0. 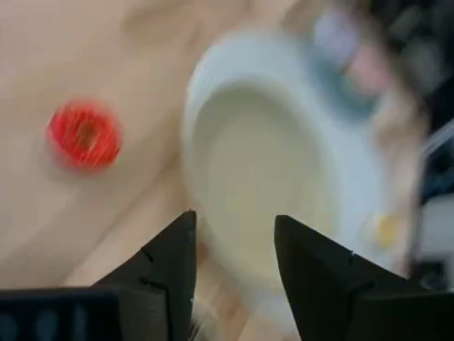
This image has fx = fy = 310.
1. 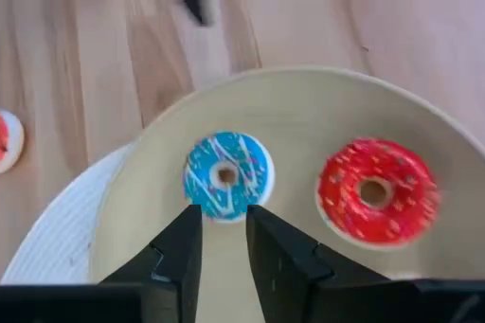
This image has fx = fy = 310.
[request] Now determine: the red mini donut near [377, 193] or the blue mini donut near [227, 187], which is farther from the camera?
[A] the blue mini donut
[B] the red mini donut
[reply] [A]
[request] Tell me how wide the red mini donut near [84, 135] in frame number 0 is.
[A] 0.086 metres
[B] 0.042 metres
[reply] [B]
